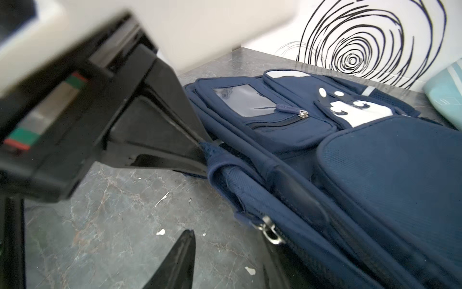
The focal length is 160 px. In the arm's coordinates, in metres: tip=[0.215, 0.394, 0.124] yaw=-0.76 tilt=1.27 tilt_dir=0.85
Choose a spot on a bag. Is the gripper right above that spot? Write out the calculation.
Bag: at (361, 154)
Where the gripper would land: (236, 275)
Error right in the image ≈ 0.115 m
Error up in the image ≈ 0.057 m
Image right, in the arm's axes = (cos(yaw), sin(yaw)) = (cos(-0.76), sin(-0.76)) = (0.725, -0.689)
Image up, in the arm's axes = (-sin(yaw), cos(yaw)) = (0.689, 0.725)
Move = error right × image right + error up × image up = 0.115 × (0.725, -0.689) + 0.057 × (0.689, 0.725) = (0.123, -0.038) m
Goal = tip + move = (0.215, 0.394) + (0.123, -0.038) = (0.338, 0.356) m
Length of the move = √(0.123² + (-0.038)²) = 0.129 m
Lined up (within 0.02 m)? 0.129 ≥ 0.02, so no
